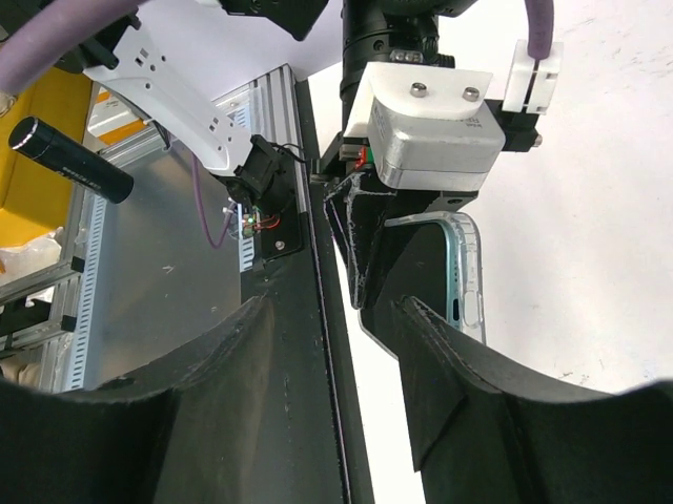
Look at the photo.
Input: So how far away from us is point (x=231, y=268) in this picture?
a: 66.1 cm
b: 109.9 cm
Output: a
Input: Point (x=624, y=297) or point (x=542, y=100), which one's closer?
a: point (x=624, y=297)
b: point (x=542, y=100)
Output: b
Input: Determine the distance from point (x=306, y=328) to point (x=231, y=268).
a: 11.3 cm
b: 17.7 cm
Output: b
